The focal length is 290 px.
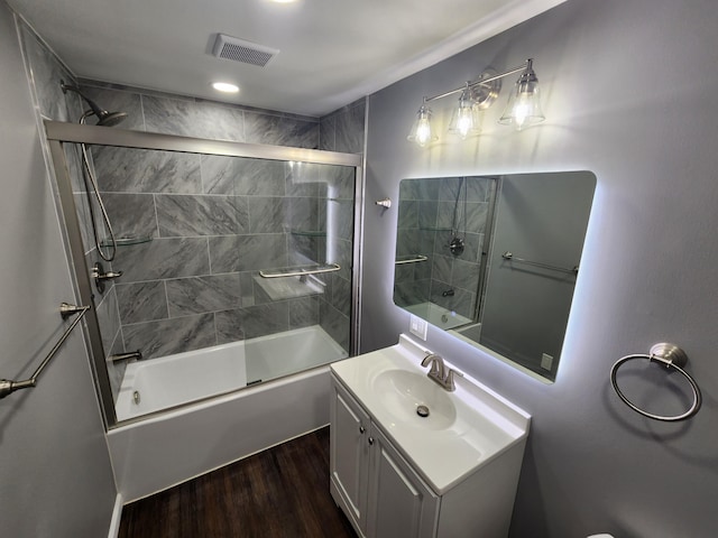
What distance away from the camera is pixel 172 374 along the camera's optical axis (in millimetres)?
2377

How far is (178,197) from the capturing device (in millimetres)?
2225

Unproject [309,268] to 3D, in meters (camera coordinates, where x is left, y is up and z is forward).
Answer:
(0.41, 0.00, 2.39)

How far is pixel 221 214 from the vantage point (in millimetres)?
2385

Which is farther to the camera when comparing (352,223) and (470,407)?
(352,223)

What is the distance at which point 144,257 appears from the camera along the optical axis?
7.20 ft

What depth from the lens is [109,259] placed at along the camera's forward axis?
1905mm

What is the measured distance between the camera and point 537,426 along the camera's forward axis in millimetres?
1110

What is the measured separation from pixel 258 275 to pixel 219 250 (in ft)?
1.65

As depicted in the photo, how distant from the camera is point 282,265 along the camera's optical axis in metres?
2.31

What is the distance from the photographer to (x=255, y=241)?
232 centimetres

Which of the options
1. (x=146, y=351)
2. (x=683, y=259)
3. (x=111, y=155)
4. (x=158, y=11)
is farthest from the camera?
(x=146, y=351)

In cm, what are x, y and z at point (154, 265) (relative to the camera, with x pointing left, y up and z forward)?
(157, 3, 224)

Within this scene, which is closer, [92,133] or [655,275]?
[655,275]

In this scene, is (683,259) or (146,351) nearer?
(683,259)

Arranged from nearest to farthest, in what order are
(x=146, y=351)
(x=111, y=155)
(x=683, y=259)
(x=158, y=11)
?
(x=683, y=259) < (x=158, y=11) < (x=111, y=155) < (x=146, y=351)

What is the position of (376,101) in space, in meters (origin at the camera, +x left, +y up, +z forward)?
(-0.11, 1.06, 1.84)

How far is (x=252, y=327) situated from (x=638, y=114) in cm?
235

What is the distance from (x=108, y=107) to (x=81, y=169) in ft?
1.90

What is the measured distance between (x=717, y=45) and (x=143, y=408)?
296 cm

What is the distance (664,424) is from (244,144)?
2016 mm

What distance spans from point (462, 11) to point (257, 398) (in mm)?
2216

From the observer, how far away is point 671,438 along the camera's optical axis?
2.59ft
